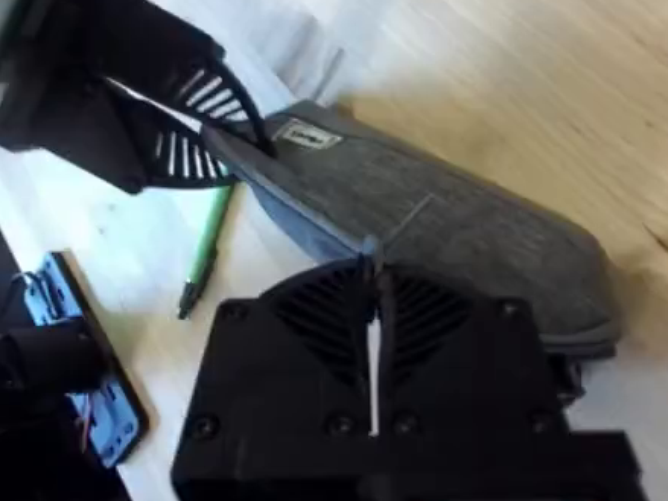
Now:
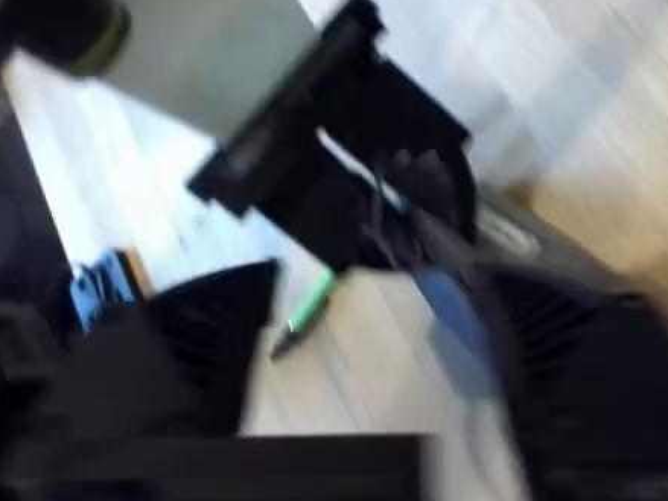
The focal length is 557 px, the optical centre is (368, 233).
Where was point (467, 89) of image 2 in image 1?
[281, 18]
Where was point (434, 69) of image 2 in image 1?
[257, 12]
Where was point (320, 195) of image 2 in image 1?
[89, 123]
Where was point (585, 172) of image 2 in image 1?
[387, 69]
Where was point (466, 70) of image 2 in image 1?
[281, 6]
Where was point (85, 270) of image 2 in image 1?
[31, 275]
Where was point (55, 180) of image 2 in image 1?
[1, 204]
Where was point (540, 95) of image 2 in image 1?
[341, 9]
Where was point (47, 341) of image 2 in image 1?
out of view
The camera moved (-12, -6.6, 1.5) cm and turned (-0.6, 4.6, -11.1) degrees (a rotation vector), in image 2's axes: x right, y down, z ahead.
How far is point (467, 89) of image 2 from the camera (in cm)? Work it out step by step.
In image 1: (281, 18)
Lens distortion: small
Corrected for the turn = (281, 18) rotated by (0.6, -4.6, 11.1) degrees = (279, -9)
Shift in x = 279 - 467 = -188 px
Pixels from centre = 279 - 368 = -89 px
Depth = (focal length * move right - pixels from centre * move ahead) / shift = (557 * (-12) - (-89) * 1.5) / (-188) = (-6684 - (-133.5)) / (-188) = -6550.5 / (-188) = 34.8 cm
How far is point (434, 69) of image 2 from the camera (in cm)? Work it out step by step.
In image 1: (257, 12)
Lens distortion: small
Corrected for the turn = (257, 12) rotated by (0.6, -4.6, 11.1) degrees = (256, -20)
Shift in x = 256 - 434 = -178 px
Pixels from centre = 256 - 368 = -112 px
Depth = (focal length * move right - pixels from centre * move ahead) / shift = (557 * (-12) - (-112) * 1.5) / (-178) = (-6684 - (-168)) / (-178) = -6516 / (-178) = 36.6 cm
